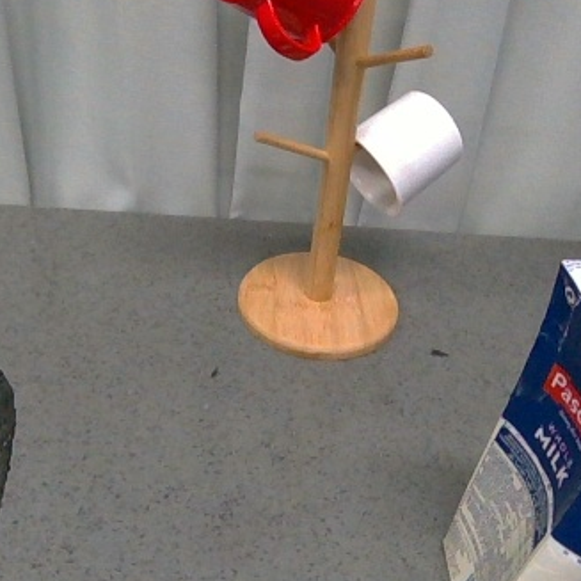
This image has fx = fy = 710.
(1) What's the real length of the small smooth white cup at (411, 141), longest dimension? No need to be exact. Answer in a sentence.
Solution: The longest side of the small smooth white cup at (411, 141) is approximately 4 inches.
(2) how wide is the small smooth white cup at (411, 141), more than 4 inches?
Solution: nope
